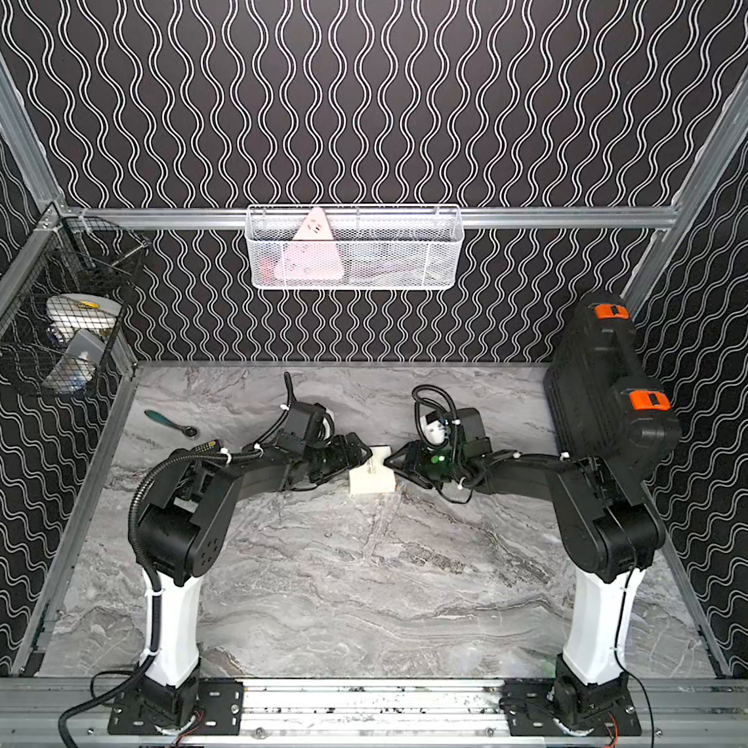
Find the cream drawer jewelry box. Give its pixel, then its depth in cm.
(374, 477), 99.4 cm
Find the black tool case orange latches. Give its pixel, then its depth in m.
(609, 415), 0.839 m
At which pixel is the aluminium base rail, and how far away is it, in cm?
(18, 711), 77.2 cm
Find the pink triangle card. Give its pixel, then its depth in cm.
(315, 255), 87.8 cm
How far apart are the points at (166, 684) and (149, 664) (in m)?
0.045
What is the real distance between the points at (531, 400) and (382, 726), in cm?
76.8
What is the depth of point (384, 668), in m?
0.801
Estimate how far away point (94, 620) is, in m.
0.848
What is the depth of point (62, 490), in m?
0.985
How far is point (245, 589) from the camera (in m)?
0.882
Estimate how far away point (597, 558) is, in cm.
53.7
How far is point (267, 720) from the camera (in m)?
0.758
